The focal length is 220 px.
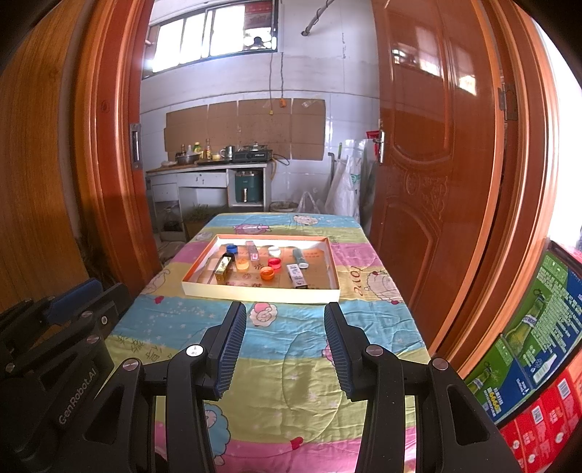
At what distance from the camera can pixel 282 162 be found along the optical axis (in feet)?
7.072

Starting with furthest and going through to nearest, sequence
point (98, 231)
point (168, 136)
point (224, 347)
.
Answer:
point (168, 136) > point (98, 231) > point (224, 347)

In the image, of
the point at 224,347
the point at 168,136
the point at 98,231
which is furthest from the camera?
the point at 168,136

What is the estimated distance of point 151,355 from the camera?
269mm

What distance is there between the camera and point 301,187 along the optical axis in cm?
226.8

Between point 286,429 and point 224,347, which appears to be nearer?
point 224,347

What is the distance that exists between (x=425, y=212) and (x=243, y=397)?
78.3cm

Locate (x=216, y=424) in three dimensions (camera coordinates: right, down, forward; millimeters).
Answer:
(-82, 204, 192)

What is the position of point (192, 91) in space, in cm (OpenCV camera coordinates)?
(-104.8, -174.0, 186.6)

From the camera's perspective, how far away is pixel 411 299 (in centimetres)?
78.5

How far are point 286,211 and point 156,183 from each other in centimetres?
131.2

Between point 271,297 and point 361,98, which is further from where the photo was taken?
point 361,98

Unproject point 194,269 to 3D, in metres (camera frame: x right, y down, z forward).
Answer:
(-0.199, 0.043, 0.452)

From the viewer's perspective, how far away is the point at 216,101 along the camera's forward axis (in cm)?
193.0

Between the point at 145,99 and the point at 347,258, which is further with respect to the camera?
the point at 145,99

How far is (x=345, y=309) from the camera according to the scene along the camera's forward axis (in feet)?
1.261

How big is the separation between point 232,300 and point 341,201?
4.489 feet

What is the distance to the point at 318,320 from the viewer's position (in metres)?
0.358

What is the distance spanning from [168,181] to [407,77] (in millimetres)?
2016

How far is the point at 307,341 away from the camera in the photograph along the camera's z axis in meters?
0.318

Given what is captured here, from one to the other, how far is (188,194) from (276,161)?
3.070ft

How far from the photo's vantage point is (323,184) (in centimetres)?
224.4

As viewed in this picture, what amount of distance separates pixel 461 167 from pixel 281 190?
6.331 feet
